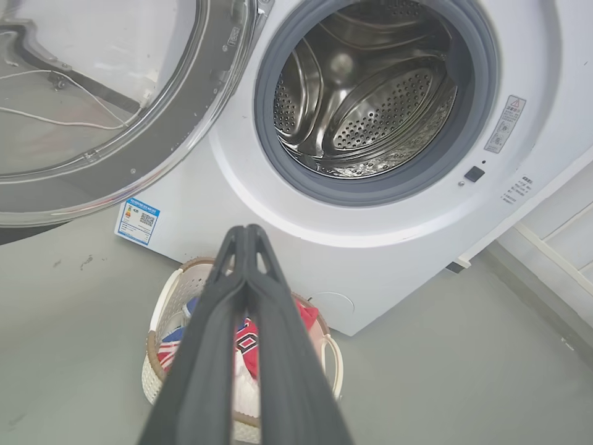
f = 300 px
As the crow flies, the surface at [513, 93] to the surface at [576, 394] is 136 centimetres.
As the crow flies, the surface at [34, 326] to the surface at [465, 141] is 75 centimetres.
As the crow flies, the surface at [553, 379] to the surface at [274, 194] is 134 centimetres.
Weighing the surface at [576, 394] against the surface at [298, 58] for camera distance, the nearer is the surface at [298, 58].
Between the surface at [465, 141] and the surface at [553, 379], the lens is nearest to the surface at [465, 141].
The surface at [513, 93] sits 45 centimetres from the camera.
